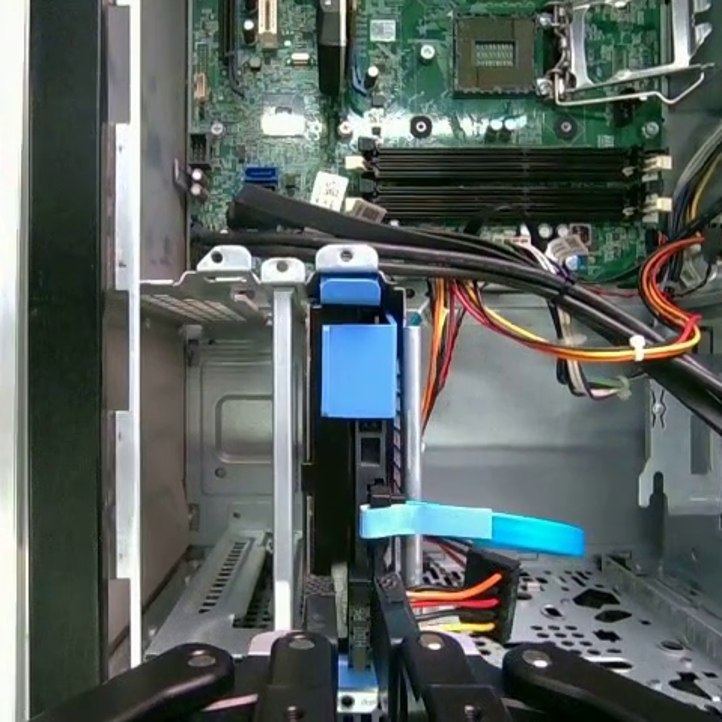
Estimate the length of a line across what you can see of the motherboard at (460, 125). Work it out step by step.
Real span ≈ 23.7 cm
Edge pixels: (191, 89), (650, 151)
Span in pixels = √((650 - 191)² + (151 - 89)²) = 463 px
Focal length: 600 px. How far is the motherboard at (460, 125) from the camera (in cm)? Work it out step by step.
Depth = focal length · real span / span in pixels = 600 · 23.7 / 463 = 30.7 cm
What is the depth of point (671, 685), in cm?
19.9
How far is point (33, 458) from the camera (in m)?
0.150
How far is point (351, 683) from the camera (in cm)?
16.4
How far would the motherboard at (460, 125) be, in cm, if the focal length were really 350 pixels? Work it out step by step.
Depth = focal length · real span / span in pixels = 350 · 23.7 / 463 = 17.9 cm
